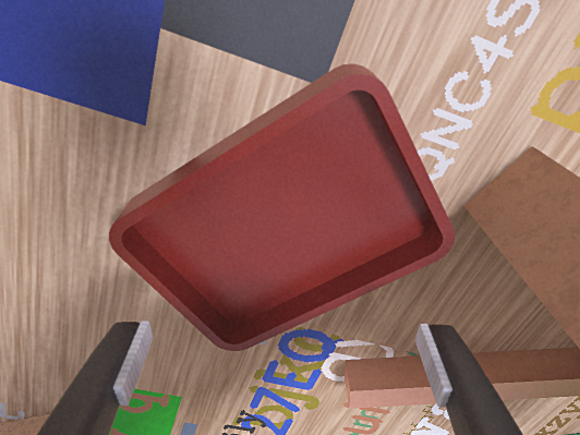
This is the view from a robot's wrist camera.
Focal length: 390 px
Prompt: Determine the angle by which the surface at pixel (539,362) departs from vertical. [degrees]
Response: 0

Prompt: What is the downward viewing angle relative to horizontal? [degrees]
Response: 60

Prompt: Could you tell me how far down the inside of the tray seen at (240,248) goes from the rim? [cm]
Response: 1.0

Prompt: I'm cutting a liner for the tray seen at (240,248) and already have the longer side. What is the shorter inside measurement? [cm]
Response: 5.6

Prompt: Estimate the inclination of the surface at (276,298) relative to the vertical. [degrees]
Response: 89

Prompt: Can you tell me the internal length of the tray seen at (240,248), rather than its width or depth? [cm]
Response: 8.1

